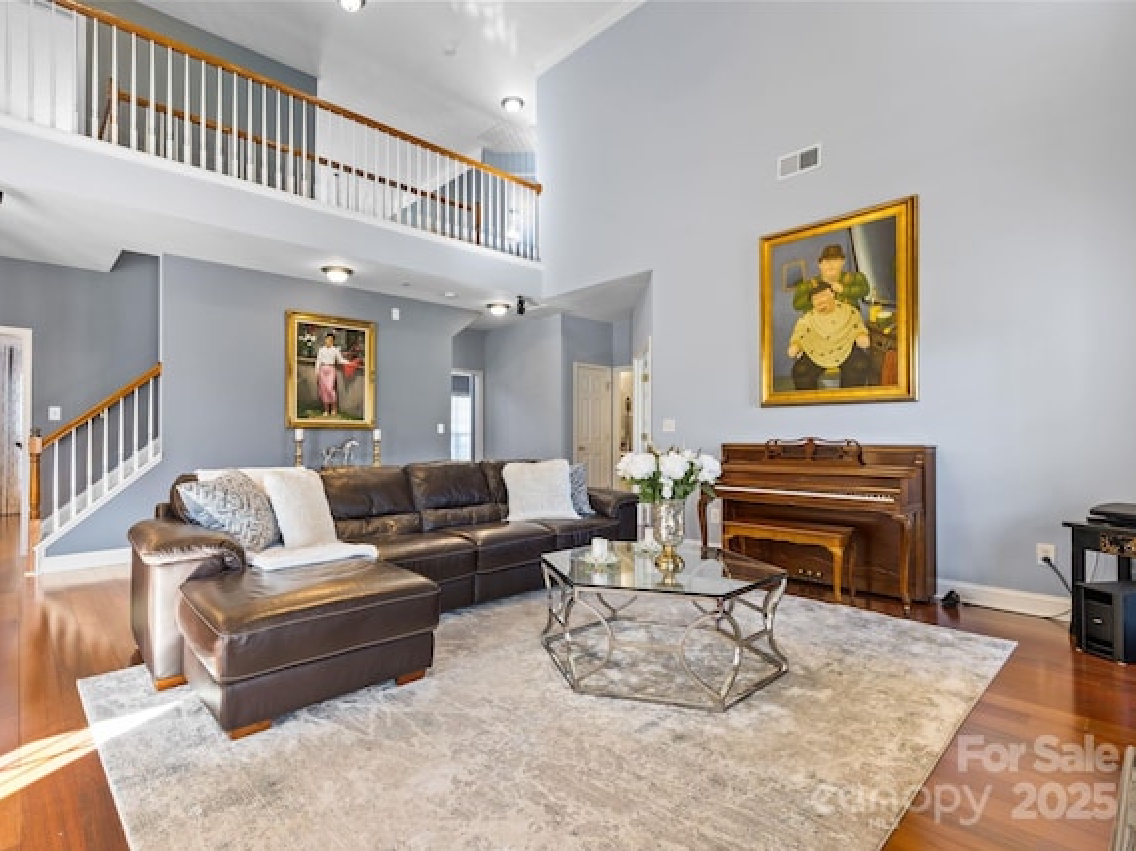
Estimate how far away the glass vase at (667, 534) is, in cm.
281.8
